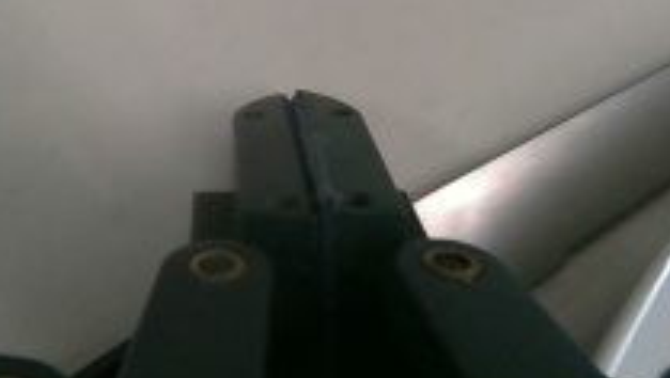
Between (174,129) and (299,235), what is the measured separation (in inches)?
1.58

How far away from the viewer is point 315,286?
8.1 centimetres

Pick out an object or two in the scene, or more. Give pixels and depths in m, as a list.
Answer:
- serrated steel knife (655,126): 0.125 m

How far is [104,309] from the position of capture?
0.11 metres

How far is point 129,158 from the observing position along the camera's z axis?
10.8 cm

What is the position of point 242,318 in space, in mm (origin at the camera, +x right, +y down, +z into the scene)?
(-9, 12, 66)

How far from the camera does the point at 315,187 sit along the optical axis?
0.269ft

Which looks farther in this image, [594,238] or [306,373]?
[594,238]

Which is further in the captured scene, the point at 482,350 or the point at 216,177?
the point at 216,177

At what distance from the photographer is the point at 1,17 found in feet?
0.34

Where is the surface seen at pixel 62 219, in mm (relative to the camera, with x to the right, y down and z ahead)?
(-43, 5, 106)

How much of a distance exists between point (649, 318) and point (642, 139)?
4.6cm

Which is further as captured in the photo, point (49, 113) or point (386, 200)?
point (49, 113)

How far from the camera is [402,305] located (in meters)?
0.07

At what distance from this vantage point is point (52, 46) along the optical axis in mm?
106

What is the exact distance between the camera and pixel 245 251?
76 millimetres

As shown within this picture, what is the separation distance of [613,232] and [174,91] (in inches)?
2.97
